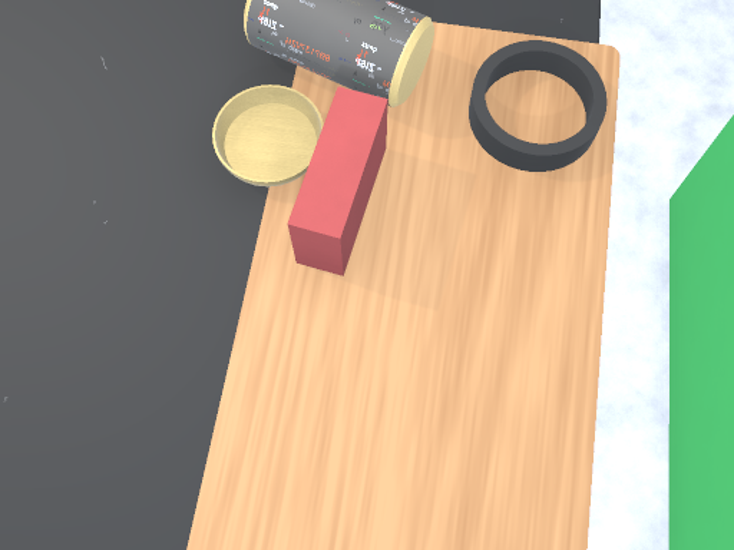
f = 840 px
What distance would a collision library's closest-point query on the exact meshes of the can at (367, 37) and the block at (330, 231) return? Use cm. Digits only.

2.0

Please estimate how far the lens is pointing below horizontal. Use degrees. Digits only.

69

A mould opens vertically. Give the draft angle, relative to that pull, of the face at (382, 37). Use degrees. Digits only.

70

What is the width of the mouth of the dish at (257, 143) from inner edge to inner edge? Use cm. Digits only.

7.4

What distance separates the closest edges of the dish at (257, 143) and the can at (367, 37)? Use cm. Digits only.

1.8

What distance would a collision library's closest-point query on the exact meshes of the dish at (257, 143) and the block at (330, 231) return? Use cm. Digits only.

0.7

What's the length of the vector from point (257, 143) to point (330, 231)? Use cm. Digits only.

12.5

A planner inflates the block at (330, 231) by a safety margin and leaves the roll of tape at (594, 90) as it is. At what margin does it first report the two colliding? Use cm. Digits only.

6.3

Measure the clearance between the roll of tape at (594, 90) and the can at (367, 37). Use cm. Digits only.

3.9

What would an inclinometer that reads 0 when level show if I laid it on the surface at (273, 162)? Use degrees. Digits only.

0

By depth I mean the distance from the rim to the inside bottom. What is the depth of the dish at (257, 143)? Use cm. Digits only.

1.5

